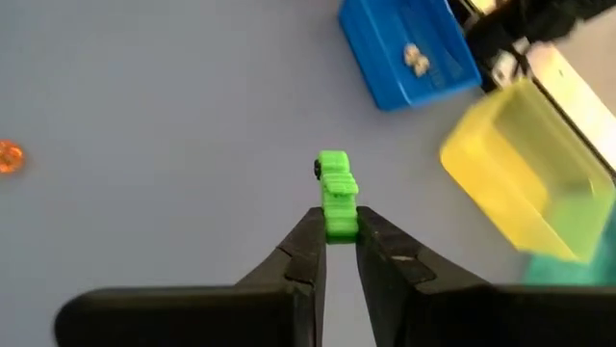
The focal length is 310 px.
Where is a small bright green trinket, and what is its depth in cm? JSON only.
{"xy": [336, 197], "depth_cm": 10.0}
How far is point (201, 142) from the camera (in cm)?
27.8
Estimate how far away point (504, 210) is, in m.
0.347
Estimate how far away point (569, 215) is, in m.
0.380
